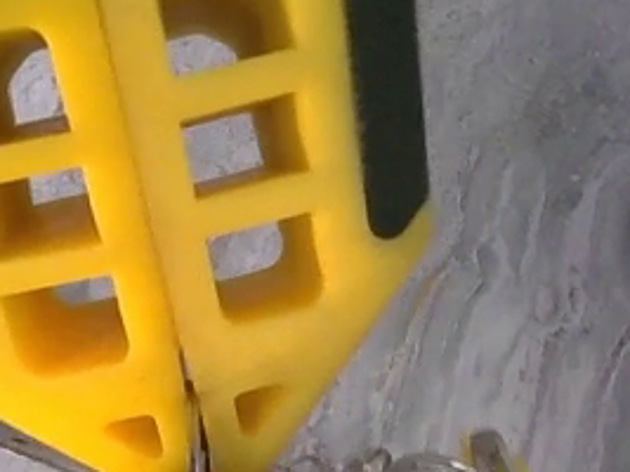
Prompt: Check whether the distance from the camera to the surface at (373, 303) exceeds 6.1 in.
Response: no

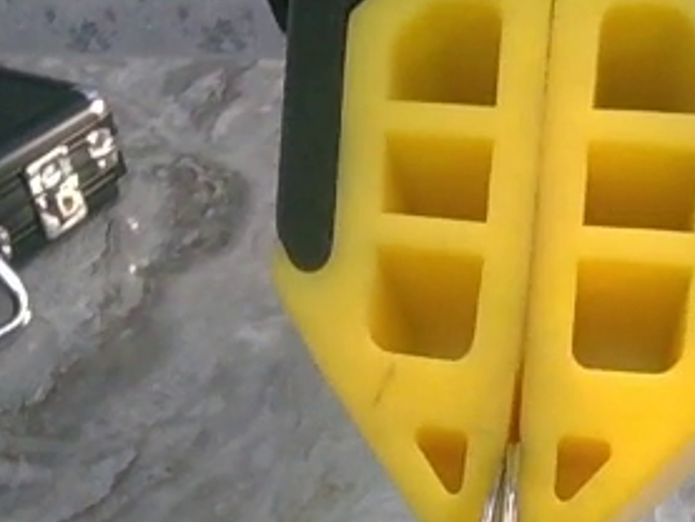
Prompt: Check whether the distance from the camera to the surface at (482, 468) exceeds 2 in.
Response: yes

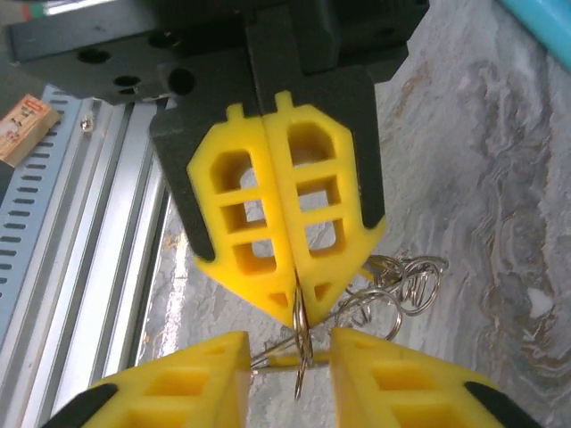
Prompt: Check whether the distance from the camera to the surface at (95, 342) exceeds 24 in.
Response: no

